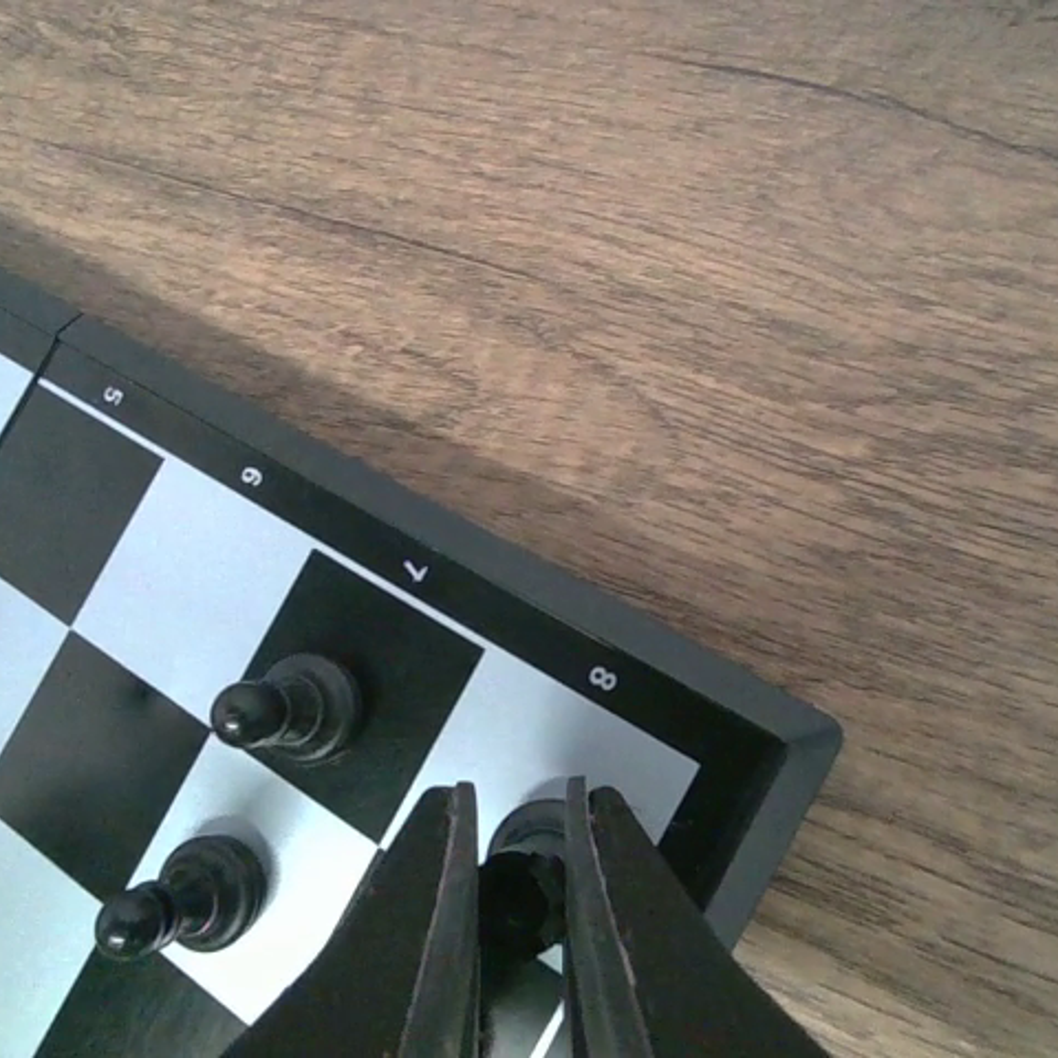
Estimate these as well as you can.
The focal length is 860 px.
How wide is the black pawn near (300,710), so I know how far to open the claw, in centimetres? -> 1.4 centimetres
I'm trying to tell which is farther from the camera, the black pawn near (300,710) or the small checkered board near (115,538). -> the small checkered board
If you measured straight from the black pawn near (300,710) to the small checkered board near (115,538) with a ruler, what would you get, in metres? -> 0.050 metres
